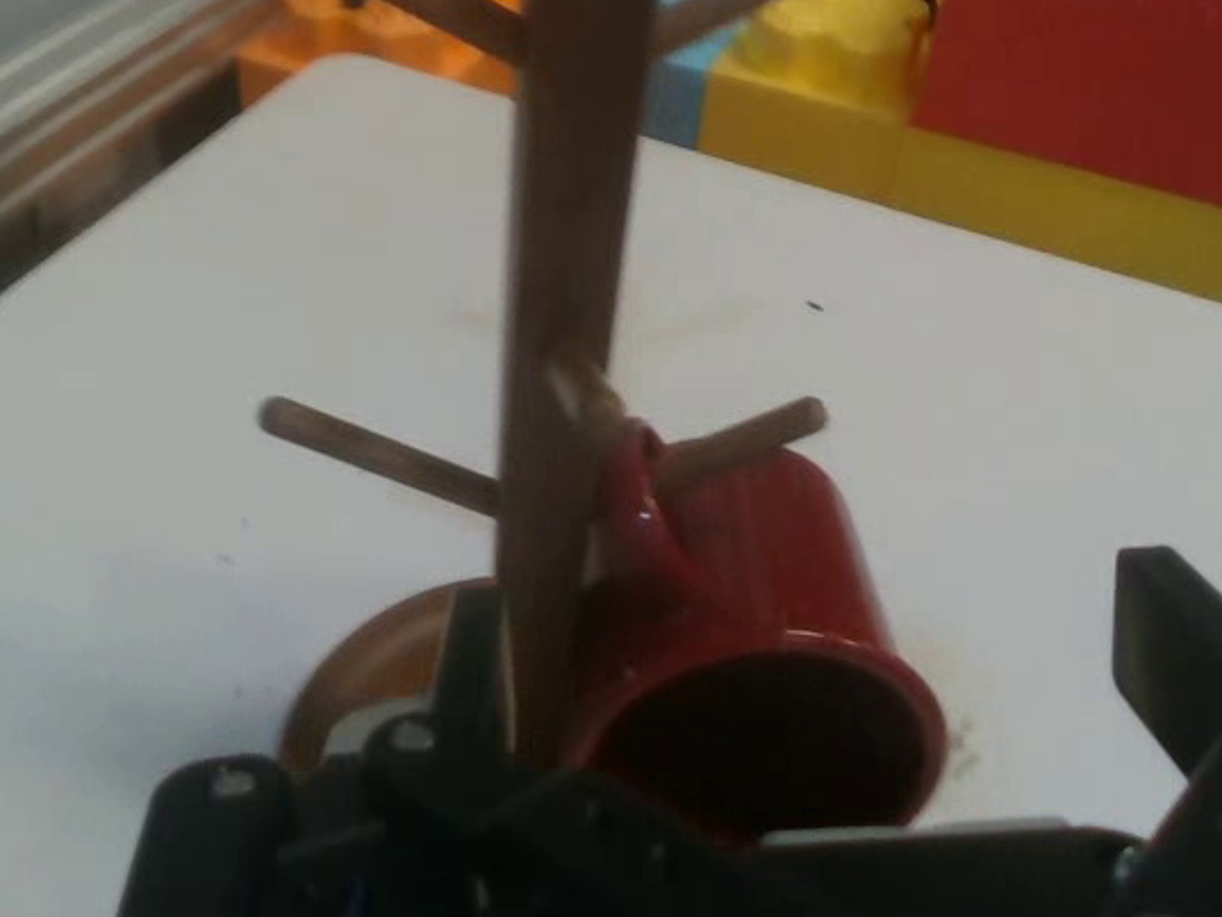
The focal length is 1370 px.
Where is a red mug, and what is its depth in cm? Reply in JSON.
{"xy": [742, 690], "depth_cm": 40.3}
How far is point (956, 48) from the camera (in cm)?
90.5
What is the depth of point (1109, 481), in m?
0.567
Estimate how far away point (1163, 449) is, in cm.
58.3
